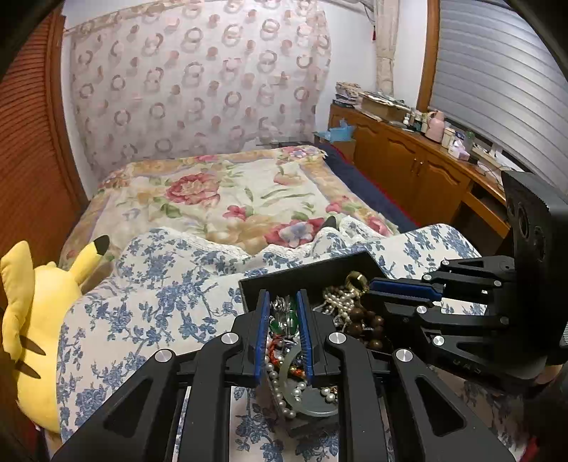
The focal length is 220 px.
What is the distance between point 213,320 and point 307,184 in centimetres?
86.8

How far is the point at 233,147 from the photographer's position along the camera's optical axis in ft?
6.01

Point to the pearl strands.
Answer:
(337, 302)

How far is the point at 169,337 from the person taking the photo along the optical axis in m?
0.18

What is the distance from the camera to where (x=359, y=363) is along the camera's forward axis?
0.06 meters

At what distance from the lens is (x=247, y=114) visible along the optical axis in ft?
5.47

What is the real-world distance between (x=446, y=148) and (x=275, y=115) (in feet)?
4.76

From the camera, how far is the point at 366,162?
164.1cm

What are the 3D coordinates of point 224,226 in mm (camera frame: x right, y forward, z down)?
(-197, 710, -51)

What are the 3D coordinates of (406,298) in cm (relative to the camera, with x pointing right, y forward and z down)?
(8.4, 13.0, 3.9)

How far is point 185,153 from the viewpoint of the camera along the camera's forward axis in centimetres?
167.7

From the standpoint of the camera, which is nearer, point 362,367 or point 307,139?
point 362,367

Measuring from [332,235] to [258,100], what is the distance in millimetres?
1615

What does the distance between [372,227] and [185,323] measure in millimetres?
718

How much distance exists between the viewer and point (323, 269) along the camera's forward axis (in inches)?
7.73

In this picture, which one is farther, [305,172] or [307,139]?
[307,139]

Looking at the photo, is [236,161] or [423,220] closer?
[236,161]

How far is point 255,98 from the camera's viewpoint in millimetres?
1589
